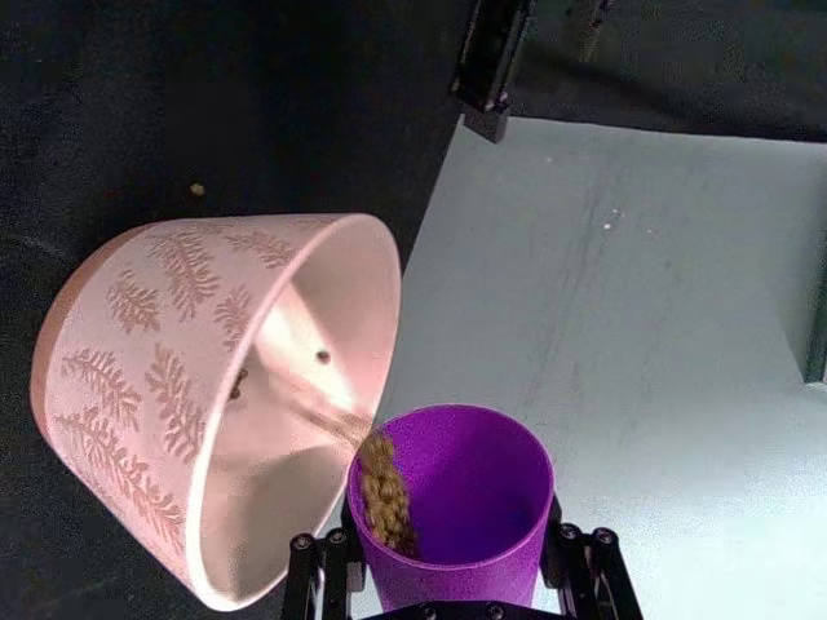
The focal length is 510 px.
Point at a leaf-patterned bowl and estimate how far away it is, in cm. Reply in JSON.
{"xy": [157, 389], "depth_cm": 12.2}
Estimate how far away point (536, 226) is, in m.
0.780
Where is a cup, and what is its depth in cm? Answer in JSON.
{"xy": [472, 496], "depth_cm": 16.4}
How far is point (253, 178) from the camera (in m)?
0.231
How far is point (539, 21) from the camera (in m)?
0.714
